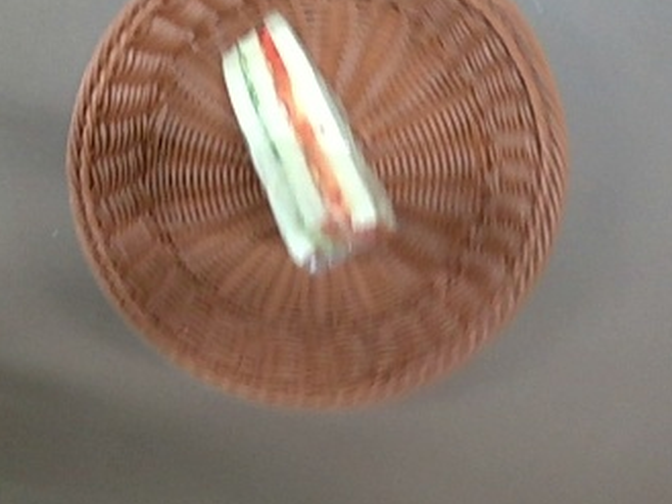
From the camera's point of view, is the spot at pixel column 278, row 101 more than 100 centimetres away? (yes/no) Answer: No
From the camera's point of view, is the spot at pixel column 356, row 290 more than 42 centimetres away? (yes/no) Answer: Yes
From the camera's point of view, is the spot at pixel column 199, row 458 more than 91 centimetres away? (yes/no) Answer: No
